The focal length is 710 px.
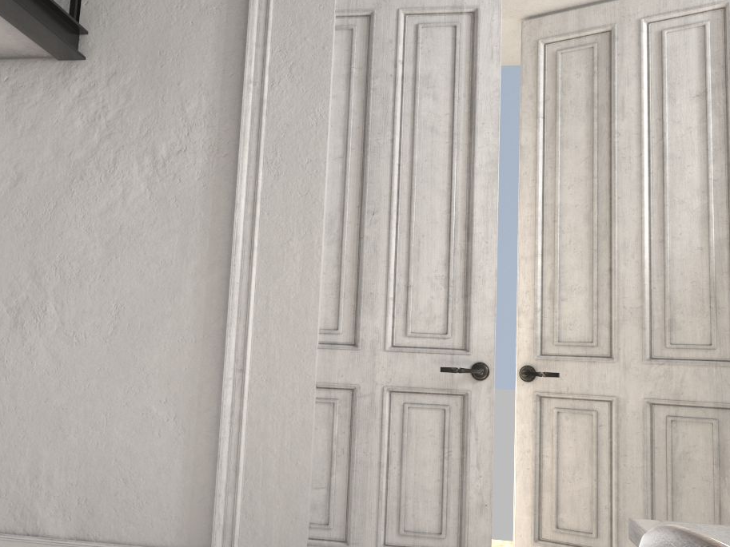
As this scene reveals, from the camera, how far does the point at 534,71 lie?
362cm

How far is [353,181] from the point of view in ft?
10.8

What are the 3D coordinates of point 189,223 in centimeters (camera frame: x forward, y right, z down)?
(335, -83, -24)

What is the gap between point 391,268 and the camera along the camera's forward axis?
10.5 feet

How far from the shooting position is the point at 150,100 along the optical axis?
346 cm

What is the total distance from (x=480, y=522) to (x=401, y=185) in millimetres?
1517

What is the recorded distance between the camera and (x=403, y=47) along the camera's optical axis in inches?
132

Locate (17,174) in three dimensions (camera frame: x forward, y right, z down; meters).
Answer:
(3.51, -1.74, -0.50)

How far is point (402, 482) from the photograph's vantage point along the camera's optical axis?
3084mm

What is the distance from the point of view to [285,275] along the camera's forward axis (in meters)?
3.25

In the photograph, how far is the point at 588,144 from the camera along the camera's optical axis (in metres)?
3.45

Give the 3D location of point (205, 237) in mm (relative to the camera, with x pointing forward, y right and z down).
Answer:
(3325, -754, -170)

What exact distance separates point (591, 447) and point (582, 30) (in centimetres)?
201

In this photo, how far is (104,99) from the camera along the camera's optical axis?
3496mm

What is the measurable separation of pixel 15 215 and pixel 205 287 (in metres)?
1.06

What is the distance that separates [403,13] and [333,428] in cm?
197

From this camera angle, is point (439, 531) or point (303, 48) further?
point (303, 48)

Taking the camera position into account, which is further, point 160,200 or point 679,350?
point 160,200

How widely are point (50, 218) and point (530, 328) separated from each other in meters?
2.40

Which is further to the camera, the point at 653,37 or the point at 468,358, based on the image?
the point at 653,37

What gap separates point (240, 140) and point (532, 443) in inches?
78.2
